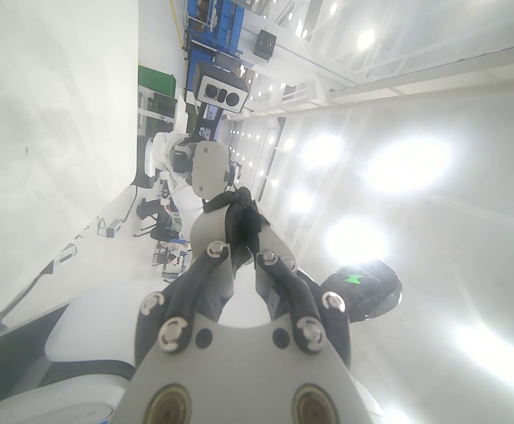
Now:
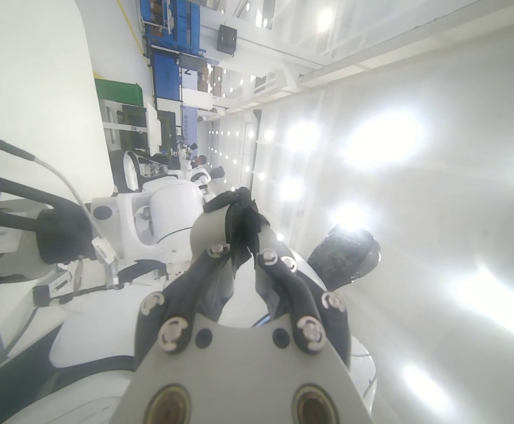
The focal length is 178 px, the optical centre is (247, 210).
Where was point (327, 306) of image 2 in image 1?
on the gripper
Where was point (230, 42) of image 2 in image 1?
[268, 48]
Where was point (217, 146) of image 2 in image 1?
[236, 146]
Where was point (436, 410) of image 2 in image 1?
out of view
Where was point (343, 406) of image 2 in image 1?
on the gripper
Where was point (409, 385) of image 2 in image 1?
out of view
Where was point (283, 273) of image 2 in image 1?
on the gripper
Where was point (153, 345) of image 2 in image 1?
on the gripper
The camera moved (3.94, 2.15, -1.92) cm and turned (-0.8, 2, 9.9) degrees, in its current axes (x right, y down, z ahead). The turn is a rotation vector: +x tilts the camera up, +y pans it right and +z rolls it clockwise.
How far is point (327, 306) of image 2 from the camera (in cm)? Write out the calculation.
In image 1: it moves with the camera, so can't triangulate
Depth ≈ 7.3 cm
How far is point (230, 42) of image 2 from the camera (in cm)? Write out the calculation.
In image 1: (268, 48)
Lens distortion: small
With the camera's turn undone = (268, 48) rotated by (0.8, -2, -9.9) degrees = (233, 43)
Shift in x = 233 − 230 = 3 px, too small to triangulate
Depth ≈ 271.2 cm
